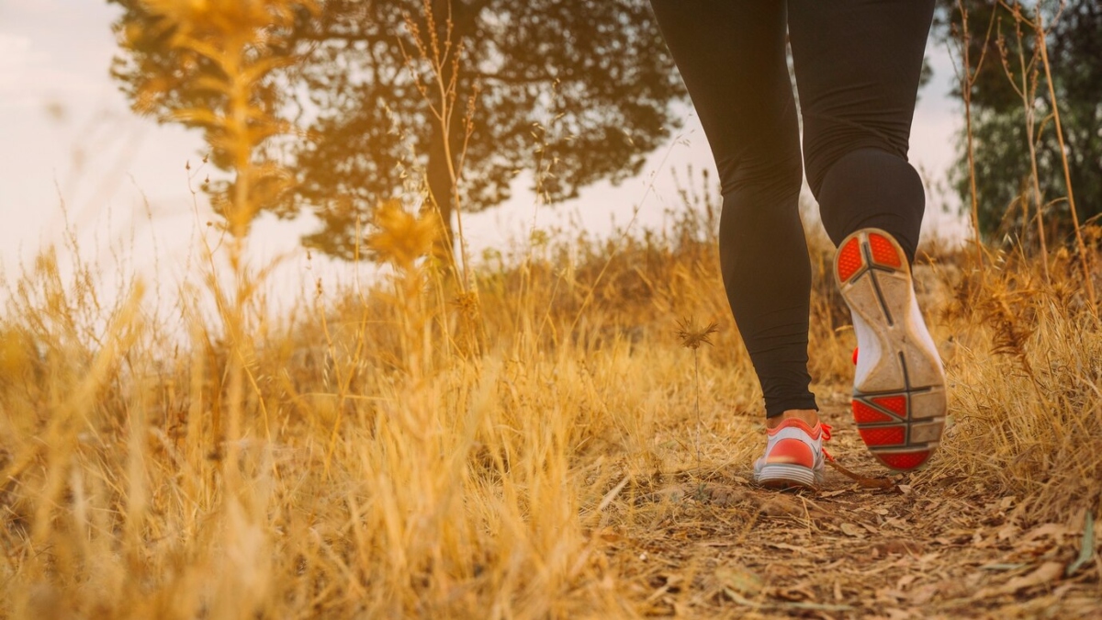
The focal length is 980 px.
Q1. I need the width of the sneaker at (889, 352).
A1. 7.6 centimetres

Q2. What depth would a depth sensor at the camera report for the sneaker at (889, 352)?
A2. 95.6 centimetres

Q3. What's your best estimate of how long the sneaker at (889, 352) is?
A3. 23.7 centimetres

